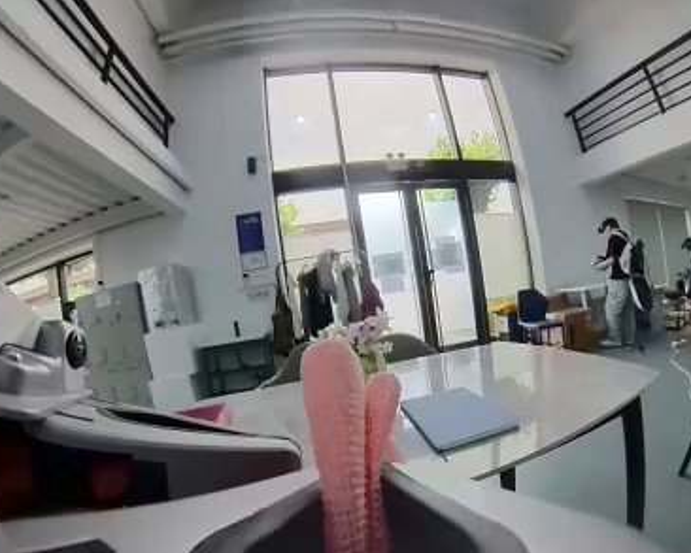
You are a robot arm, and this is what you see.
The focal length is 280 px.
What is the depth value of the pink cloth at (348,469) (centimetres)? 7.3 centimetres
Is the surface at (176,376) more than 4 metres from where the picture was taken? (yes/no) no
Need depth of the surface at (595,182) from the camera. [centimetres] 348.2 centimetres
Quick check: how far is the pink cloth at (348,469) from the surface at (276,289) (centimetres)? 330.5 centimetres
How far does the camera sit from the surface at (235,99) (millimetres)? 3521 millimetres
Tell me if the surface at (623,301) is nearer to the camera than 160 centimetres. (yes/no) no
